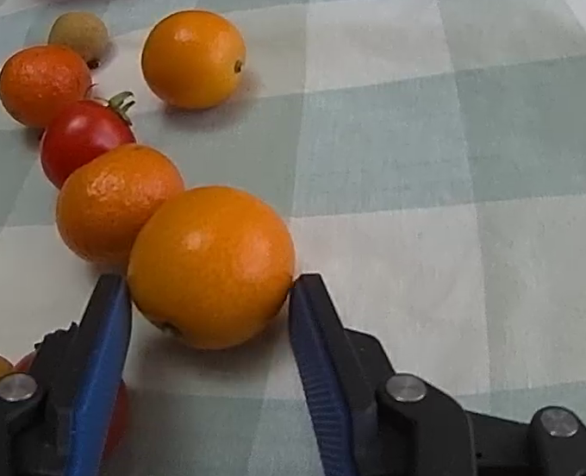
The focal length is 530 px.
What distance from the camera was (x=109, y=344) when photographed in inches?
3.81

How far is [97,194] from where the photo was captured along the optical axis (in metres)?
0.133

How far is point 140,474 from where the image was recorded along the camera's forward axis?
11.7 centimetres

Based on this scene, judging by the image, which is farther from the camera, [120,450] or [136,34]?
[136,34]

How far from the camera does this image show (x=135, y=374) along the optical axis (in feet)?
0.438

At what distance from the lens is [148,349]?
13.7 cm

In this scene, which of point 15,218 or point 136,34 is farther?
point 136,34

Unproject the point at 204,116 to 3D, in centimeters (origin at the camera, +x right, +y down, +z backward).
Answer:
(-3.2, -4.3, -18.5)

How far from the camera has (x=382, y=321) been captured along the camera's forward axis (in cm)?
13.0

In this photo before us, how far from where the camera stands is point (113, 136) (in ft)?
0.520

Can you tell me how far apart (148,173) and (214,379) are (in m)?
0.057

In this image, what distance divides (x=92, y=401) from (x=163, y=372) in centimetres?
5.0

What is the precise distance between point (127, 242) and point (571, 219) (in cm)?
12.1

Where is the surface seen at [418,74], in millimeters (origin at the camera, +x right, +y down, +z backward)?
(45, -55, -174)

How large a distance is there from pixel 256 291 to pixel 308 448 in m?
0.039

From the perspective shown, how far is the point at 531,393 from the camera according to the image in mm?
111

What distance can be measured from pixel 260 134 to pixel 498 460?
129 mm

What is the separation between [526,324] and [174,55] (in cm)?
13.7

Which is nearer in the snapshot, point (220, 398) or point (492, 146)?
point (220, 398)

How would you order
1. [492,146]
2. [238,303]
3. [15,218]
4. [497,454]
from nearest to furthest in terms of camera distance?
[497,454] → [238,303] → [492,146] → [15,218]

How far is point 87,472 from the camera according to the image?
75mm

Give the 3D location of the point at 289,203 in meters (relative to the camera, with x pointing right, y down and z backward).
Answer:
(-0.001, -0.010, -0.157)

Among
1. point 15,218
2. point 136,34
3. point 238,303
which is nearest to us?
point 238,303
